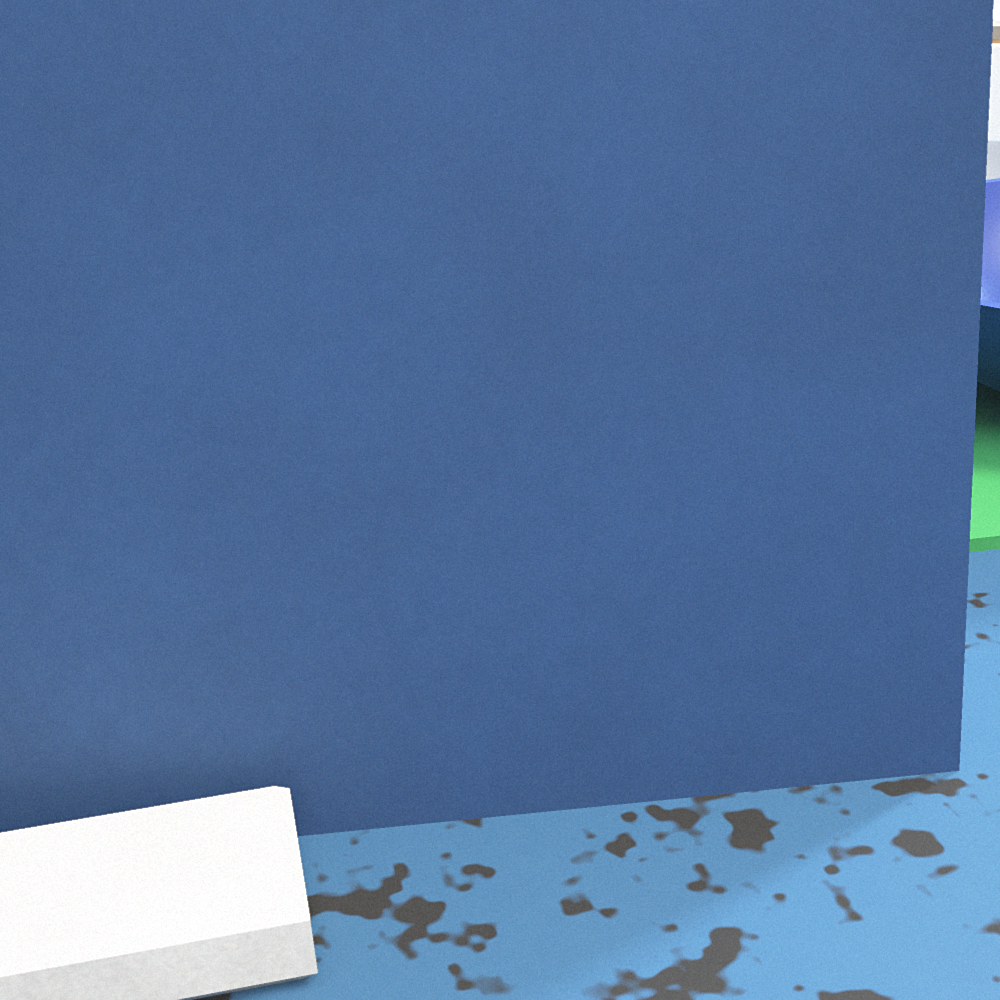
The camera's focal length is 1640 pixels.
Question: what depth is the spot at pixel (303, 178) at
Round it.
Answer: About 8 inches.

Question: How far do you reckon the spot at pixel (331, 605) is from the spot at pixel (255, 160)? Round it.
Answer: About 2 inches.

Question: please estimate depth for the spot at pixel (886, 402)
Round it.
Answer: About 8 inches.

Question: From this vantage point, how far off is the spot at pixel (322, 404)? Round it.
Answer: About 8 inches.

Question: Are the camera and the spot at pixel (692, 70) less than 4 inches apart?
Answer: No.

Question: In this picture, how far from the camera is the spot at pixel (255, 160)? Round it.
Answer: About 8 inches.

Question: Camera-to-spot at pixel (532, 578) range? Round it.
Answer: About 9 inches.

